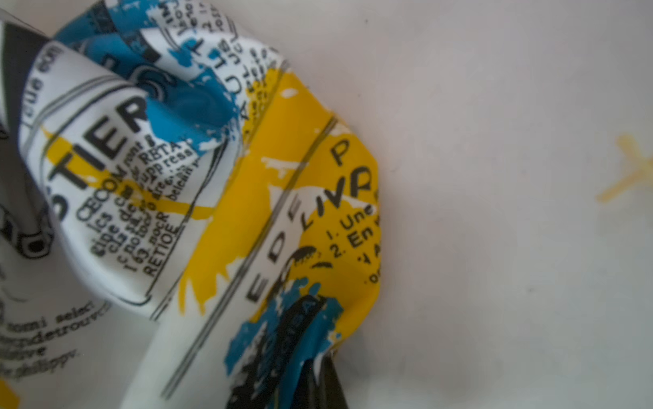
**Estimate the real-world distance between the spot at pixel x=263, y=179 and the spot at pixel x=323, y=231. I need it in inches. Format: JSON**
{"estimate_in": 0.9}

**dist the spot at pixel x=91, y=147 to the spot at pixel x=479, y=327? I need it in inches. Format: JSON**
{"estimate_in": 4.9}

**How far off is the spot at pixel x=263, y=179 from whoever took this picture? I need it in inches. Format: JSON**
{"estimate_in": 2.5}

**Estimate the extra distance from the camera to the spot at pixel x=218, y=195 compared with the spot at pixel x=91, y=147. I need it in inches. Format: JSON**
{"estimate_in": 1.1}

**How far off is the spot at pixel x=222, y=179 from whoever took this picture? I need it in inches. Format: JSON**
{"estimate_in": 4.1}

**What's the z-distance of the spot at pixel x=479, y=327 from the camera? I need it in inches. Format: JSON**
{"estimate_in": 3.2}

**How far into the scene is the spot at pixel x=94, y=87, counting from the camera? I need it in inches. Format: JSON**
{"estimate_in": 2.9}

